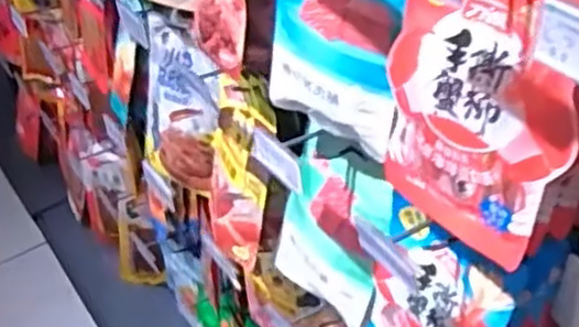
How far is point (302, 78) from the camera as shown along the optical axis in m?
0.79

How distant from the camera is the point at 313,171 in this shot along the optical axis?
929 mm

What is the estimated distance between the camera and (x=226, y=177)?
3.381 ft

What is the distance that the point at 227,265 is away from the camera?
1.07 m

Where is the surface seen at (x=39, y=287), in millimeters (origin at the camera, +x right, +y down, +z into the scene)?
(-688, 341, 2090)

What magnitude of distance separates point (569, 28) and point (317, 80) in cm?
37.7

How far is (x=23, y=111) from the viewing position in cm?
204.0

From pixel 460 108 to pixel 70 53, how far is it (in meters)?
1.18

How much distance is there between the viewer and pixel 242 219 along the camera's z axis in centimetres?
102.4

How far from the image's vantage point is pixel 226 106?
1058 millimetres

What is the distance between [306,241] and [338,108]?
261mm

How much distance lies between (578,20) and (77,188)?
5.613 ft

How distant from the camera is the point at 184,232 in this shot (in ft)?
5.07

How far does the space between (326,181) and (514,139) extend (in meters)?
0.34

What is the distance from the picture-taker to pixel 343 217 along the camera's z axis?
36.00 inches

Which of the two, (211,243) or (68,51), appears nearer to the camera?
(211,243)

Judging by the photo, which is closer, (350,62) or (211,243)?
(350,62)

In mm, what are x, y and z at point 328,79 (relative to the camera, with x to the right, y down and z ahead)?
(39, -85, 762)

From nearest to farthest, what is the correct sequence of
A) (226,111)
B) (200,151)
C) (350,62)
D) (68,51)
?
(350,62)
(226,111)
(200,151)
(68,51)

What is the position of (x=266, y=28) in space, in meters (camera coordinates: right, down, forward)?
(-0.025, -0.152, 0.841)

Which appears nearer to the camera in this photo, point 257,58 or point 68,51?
point 257,58

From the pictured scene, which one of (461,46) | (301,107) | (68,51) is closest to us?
(461,46)

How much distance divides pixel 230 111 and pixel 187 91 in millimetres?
115
